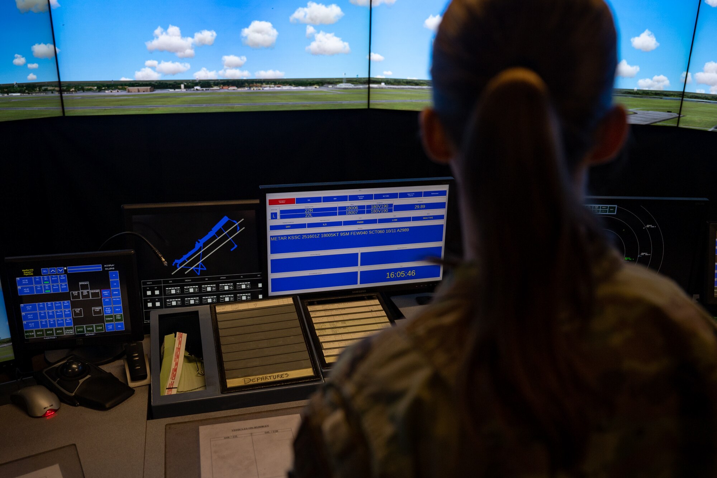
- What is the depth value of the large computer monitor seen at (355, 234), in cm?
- 193 centimetres
